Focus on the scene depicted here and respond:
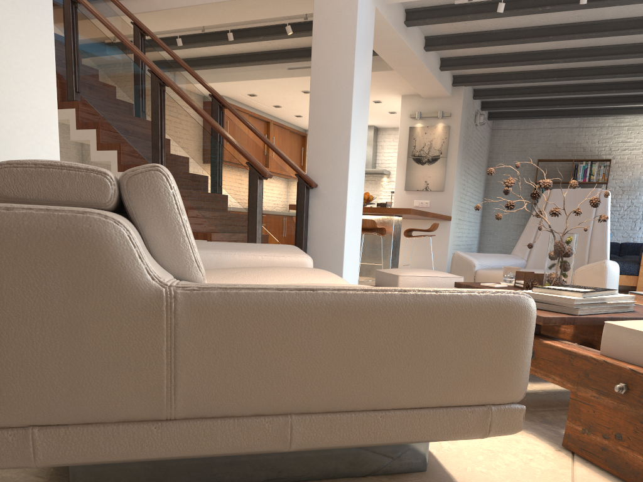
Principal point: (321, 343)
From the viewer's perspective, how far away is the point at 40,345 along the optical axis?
92 cm

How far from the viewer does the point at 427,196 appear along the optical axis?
9027 millimetres

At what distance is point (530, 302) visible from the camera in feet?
3.87

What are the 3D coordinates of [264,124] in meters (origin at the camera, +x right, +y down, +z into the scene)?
(-1.14, -4.39, 11.00)

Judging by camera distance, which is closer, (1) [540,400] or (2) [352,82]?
(1) [540,400]

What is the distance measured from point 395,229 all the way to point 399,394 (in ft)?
21.1

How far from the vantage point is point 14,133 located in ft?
6.91

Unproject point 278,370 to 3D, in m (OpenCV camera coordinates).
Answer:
(-0.08, 0.05, 1.04)

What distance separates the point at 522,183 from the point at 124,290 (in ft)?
39.1

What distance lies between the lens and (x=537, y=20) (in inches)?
243

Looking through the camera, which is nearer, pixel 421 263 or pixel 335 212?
pixel 335 212

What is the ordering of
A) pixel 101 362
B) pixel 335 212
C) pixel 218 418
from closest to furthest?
1. pixel 101 362
2. pixel 218 418
3. pixel 335 212

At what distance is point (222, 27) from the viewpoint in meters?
6.89

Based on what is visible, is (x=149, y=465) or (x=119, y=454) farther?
(x=149, y=465)

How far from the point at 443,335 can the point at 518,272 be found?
1.84 metres

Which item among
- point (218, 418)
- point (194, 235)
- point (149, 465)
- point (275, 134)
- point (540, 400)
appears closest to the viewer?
point (218, 418)

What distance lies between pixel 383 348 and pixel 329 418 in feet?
0.58

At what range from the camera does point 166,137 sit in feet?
15.9

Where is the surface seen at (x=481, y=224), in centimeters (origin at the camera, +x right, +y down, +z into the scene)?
(349, -257, 1192)

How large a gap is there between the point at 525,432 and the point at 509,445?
0.15m

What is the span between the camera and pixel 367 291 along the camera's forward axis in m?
1.08

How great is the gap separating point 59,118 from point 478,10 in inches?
174

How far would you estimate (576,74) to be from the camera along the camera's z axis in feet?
25.7
